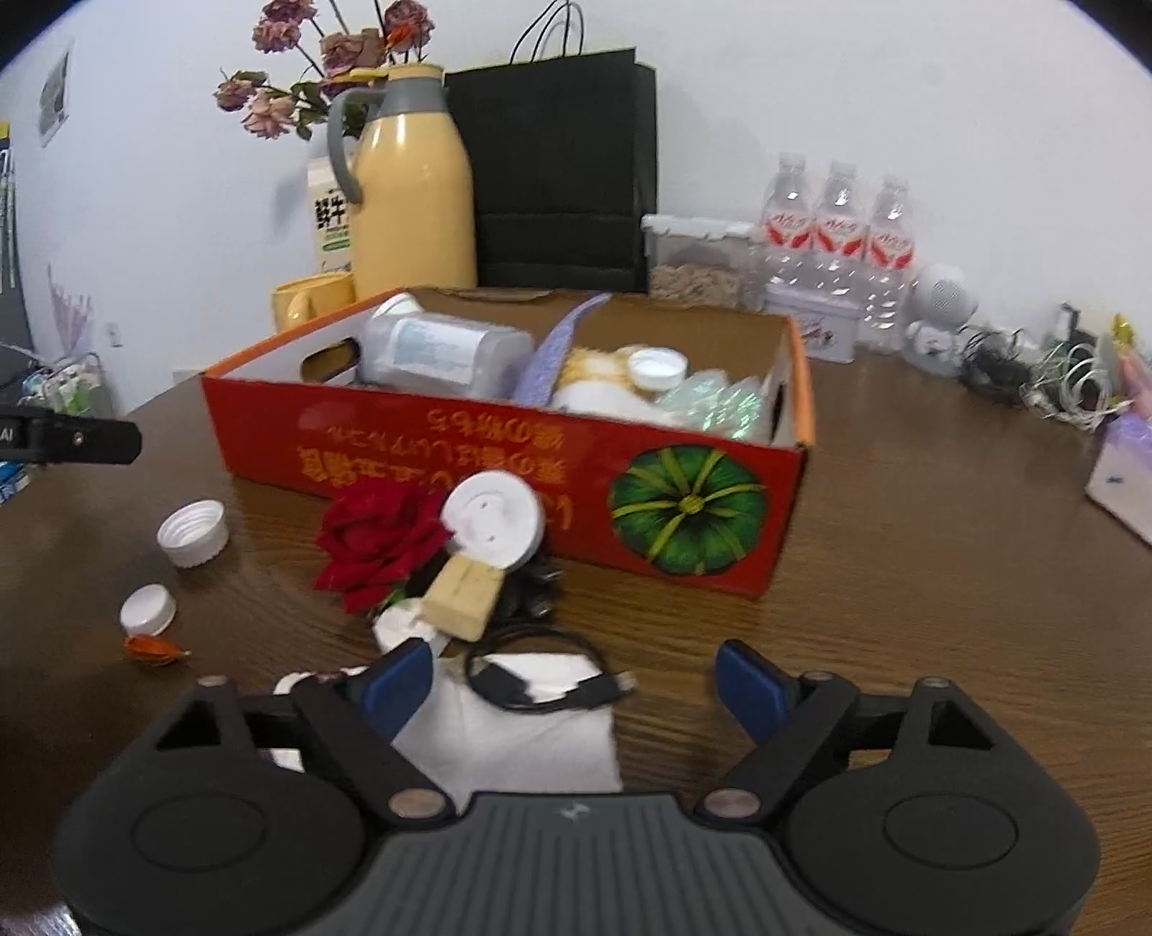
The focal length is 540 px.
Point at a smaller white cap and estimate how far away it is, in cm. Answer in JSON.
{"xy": [148, 609], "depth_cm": 18.1}
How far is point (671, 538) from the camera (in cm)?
20.4
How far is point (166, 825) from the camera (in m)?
0.040
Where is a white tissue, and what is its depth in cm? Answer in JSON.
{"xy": [519, 735], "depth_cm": 14.9}
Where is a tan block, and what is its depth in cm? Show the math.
Pixel: (461, 598)
Edge pixels: (431, 582), (493, 610)
Apparent size = sqrt((493 - 431)^2 + (610 - 582)^2) = 68 px
Actual size ≈ 2.3 cm
Distance from the camera = focal length * actual size / apparent size = 540 * 2.3 / 68 = 18.3 cm
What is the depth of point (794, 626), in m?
0.198
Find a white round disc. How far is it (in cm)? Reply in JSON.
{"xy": [494, 519], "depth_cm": 20.1}
